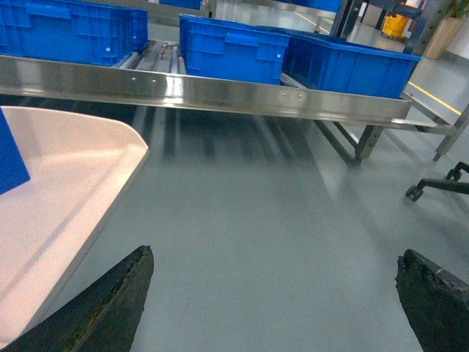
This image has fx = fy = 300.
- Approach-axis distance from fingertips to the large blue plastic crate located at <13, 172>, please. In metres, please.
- Approximately 0.136 m
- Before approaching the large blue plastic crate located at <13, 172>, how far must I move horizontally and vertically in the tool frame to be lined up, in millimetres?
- Left by 199 mm, down by 45 mm
